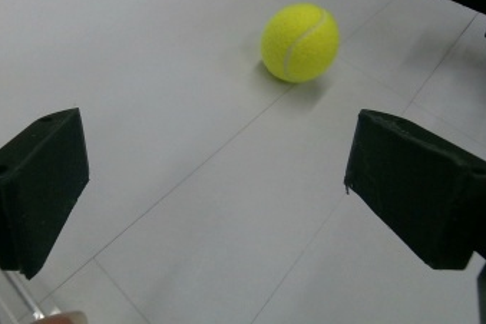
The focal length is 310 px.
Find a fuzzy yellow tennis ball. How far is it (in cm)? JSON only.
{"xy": [300, 37], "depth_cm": 24.8}
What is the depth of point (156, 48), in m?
0.304
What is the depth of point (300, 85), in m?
0.301
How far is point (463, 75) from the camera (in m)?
0.343
